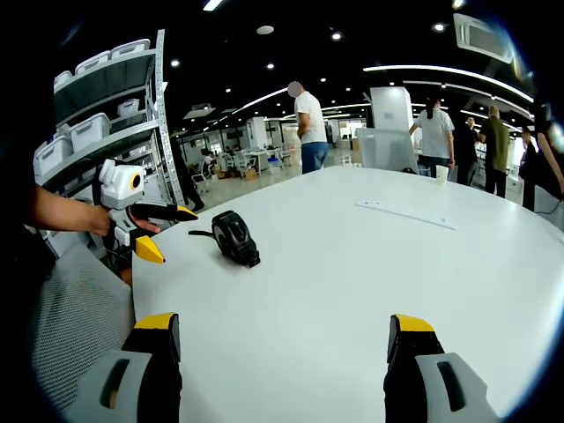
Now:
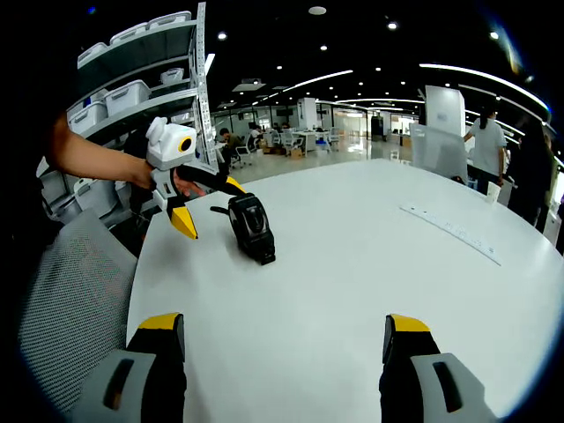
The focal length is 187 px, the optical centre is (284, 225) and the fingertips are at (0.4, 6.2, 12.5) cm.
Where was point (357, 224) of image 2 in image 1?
[322, 223]
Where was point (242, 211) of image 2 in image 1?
[227, 225]
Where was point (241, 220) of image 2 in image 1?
[227, 233]
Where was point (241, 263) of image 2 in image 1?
[230, 270]
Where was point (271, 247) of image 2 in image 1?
[255, 252]
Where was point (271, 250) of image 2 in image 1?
[256, 254]
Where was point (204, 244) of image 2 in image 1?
[193, 260]
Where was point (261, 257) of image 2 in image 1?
[248, 261]
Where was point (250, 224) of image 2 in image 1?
[236, 235]
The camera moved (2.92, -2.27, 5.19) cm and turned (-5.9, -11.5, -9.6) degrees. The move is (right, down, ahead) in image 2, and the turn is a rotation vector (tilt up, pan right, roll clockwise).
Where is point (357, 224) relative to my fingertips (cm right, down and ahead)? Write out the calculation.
In image 1: (322, 223)
Lens distortion: small
Corrected for the turn = (322, 223) rotated by (5.9, 11.5, 9.6) degrees = (365, 213)
Disparity in y = 213 − 224 = -11 px
Pixels from centre = 213 − 225 = -12 px
Depth = (focal length × move down − pixels from centre × move ahead) ÷ disparity = (187 × (-2.27) − (-12) × 5.19) ÷ (-11) = (-424.49 − (-62.28)) ÷ (-11) = -362.21 ÷ (-11) = 32.9 cm
Right of the camera ≈ 13.5 cm
Down from the camera ≈ -0.2 cm
Offset = (right, down, depth) − fingertips = (13.5, -0.2, 32.9) − (0.4, 6.2, 12.5) = (13.1, -6.4, 20.4) cm
Between the fingers? no
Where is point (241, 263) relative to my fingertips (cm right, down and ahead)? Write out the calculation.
In image 1: (230, 270)
Lens distortion: too large to triangulate
Depth ≈ 26.7 cm
Right of the camera ≈ -6.3 cm
Down from the camera ≈ 5.7 cm
Offset = (right, down, depth) − fingertips = (-6.3, 5.7, 26.7) − (0.4, 6.2, 12.5) = (-6.7, -0.5, 14.2) cm
Between the fingers? no
